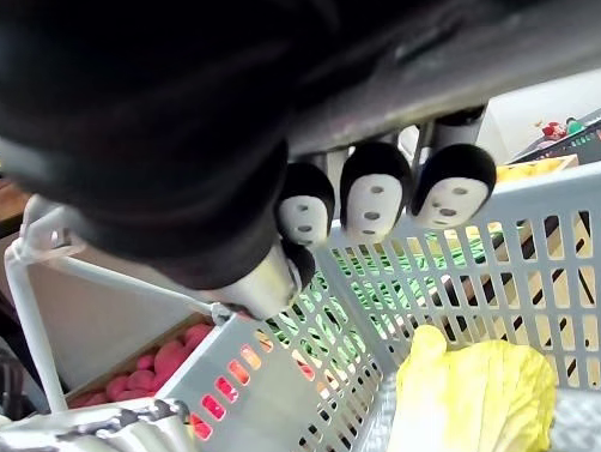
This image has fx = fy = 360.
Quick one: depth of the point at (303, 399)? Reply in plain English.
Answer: Around 0.309 metres.
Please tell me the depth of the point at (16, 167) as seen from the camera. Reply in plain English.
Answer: The point at (16, 167) sits about 0.061 metres away.
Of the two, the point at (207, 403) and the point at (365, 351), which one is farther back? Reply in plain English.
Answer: My answer is the point at (365, 351).
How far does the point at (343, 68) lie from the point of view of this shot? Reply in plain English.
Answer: Estimated at 0.060 metres.
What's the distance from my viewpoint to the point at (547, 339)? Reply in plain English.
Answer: 0.271 metres, roughly.
